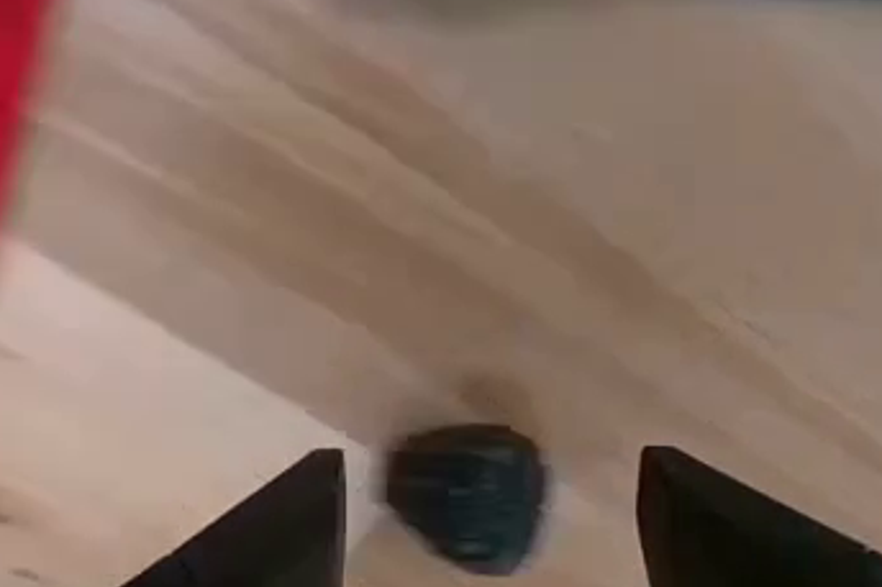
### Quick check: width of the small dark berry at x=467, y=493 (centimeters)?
2.6 centimeters

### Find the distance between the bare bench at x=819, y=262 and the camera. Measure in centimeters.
12.5 centimeters

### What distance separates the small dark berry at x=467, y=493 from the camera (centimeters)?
12.9 centimeters

